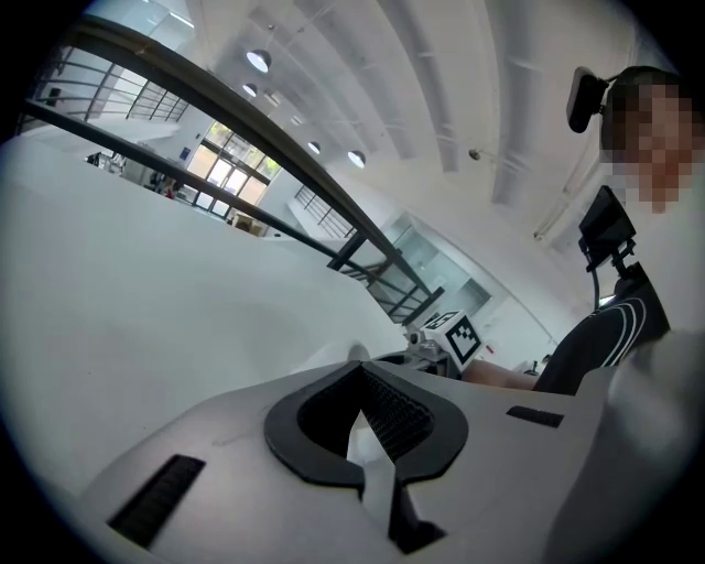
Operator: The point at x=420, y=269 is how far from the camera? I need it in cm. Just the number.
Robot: 553.1
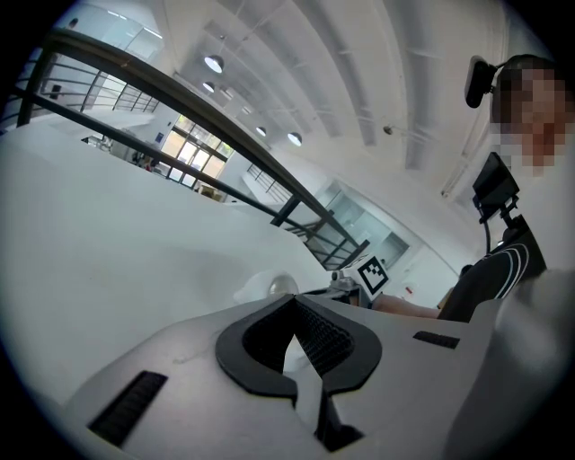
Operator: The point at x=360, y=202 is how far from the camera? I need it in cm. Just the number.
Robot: 502.6
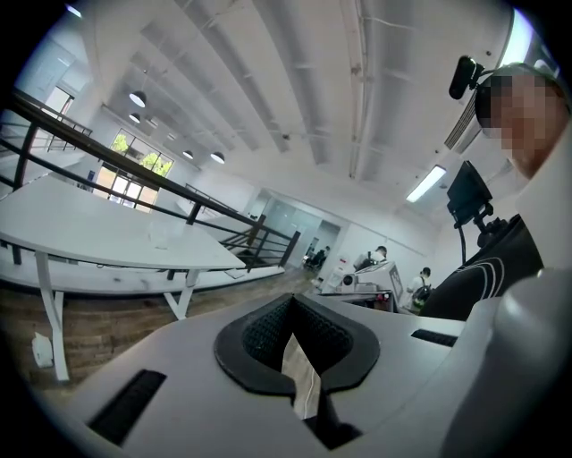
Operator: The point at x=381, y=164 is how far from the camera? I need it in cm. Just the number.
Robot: 289.6
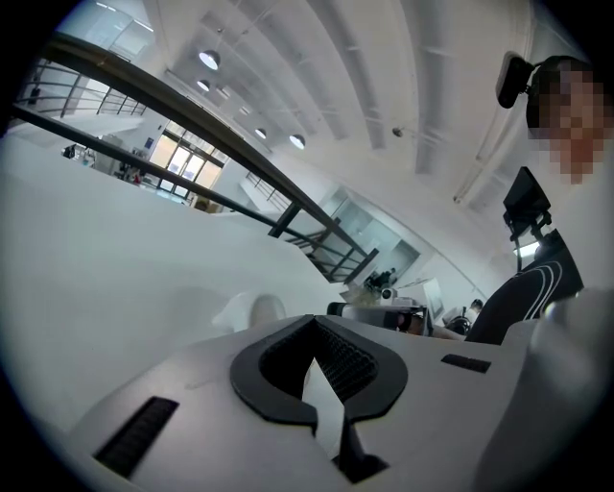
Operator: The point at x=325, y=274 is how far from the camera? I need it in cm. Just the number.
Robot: 209.9
